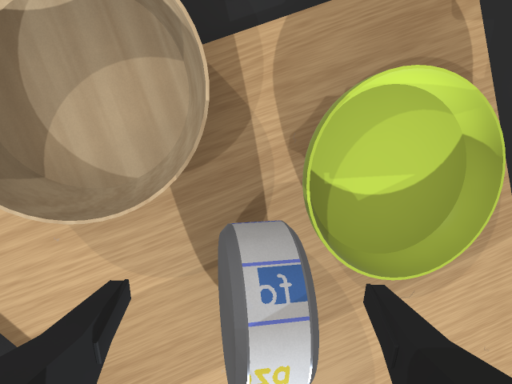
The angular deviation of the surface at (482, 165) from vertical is 20°.
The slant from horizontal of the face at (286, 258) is 56°.
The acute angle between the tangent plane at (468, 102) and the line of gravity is 15°.
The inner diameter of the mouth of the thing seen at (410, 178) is 11.8 centimetres.
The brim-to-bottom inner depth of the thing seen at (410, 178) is 2.1 centimetres.
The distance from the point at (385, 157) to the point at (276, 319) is 12.8 centimetres.
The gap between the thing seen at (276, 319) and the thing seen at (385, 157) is 1.5 centimetres.
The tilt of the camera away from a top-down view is 16°.
